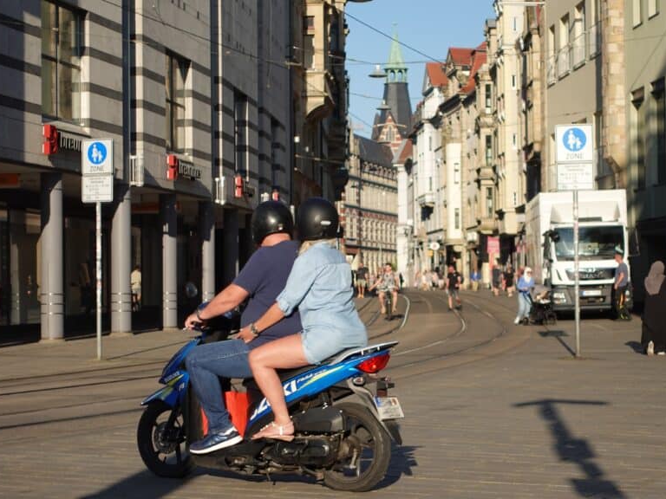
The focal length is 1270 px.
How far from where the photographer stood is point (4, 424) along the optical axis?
1181 cm

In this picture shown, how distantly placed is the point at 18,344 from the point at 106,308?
17024 millimetres

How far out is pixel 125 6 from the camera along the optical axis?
29969 mm

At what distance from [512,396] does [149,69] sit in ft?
63.5

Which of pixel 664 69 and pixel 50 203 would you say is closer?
pixel 50 203

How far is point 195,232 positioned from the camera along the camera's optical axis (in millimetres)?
51662

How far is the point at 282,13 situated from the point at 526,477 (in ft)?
160

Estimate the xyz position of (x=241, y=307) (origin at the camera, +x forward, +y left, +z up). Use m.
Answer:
(8.64, 0.62, -0.40)

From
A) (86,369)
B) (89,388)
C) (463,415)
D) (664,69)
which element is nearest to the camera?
(463,415)

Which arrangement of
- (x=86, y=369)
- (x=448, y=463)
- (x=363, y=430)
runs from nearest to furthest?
1. (x=363, y=430)
2. (x=448, y=463)
3. (x=86, y=369)

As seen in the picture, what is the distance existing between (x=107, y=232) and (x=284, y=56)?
1632 centimetres

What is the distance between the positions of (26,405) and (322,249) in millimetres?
7048

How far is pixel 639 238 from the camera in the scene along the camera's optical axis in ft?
154

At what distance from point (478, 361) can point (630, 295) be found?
645 inches

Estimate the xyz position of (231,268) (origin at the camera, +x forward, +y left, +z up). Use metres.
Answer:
(41.61, 3.32, -0.61)

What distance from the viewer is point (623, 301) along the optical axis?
114 ft

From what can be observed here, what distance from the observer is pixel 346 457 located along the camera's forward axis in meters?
7.57

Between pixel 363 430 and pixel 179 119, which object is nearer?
pixel 363 430

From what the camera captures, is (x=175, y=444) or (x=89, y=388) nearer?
(x=175, y=444)

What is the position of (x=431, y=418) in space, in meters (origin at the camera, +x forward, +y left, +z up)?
(11.90, -0.92, -1.59)

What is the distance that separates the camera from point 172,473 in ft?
27.5

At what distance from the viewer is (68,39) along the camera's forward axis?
27.5 metres

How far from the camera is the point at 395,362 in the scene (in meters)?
20.2
